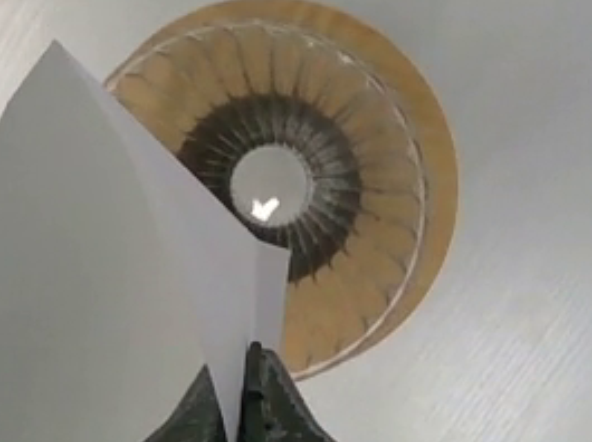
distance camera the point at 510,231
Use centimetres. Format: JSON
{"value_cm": 41.3}

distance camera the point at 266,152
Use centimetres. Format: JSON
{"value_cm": 27.8}

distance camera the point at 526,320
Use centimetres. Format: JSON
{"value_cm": 41.7}

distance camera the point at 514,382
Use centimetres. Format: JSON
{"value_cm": 42.0}

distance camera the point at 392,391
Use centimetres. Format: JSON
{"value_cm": 42.6}

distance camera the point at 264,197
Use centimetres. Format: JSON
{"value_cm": 28.7}

